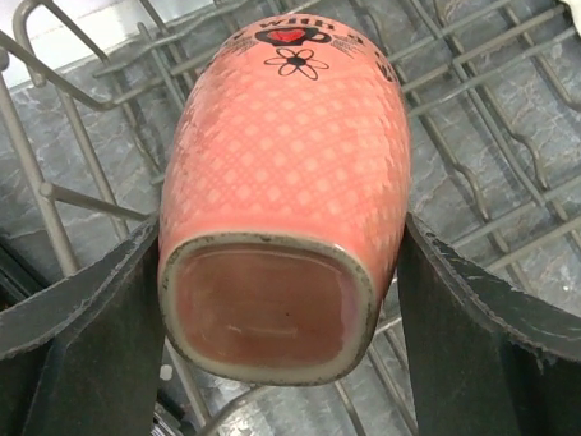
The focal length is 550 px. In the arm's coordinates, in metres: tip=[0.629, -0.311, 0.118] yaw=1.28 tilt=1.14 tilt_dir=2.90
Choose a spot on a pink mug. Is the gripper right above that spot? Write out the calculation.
Pink mug: pixel (286, 160)
Going straight down, the gripper lands at: (287, 230)
Error right in the image ≈ 0.005 m
Error up in the image ≈ 0.009 m
Image right, in the arm's axes = (cos(yaw), sin(yaw)) = (cos(1.28), sin(1.28)) = (0.287, 0.958)
Image up, in the arm's axes = (-sin(yaw), cos(yaw)) = (-0.958, 0.287)
Move = error right × image right + error up × image up = 0.005 × (0.287, 0.958) + 0.009 × (-0.958, 0.287) = (-0.007, 0.007) m
New position = tip + move = (0.629, -0.311) + (-0.007, 0.007) = (0.622, -0.304) m
Distance to move = √((-0.007)² + 0.007²) = 0.010 m
Lined up (within 0.02 m)? 0.010 < 0.02, so yes
